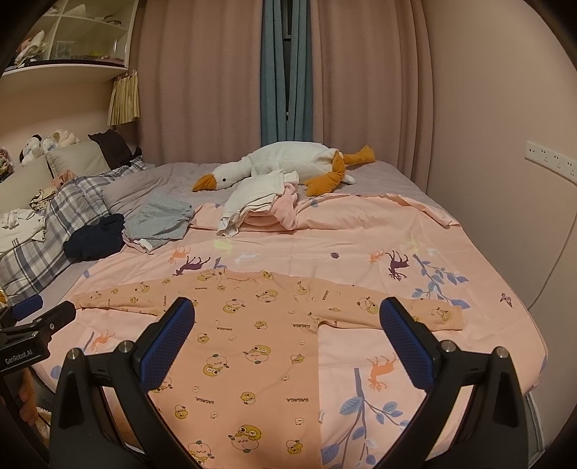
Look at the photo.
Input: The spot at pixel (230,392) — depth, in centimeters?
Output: About 28.0 cm from the camera.
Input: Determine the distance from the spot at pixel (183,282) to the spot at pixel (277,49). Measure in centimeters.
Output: I'd say 147.5 cm.
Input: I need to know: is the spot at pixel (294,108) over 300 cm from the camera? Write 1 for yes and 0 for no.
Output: 0
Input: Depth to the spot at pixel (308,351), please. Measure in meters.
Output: Depth: 0.359 m.
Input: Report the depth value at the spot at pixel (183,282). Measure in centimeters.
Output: Close to 53.7 cm.
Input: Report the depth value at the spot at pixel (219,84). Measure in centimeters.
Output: It's roughly 122.1 cm from the lens.
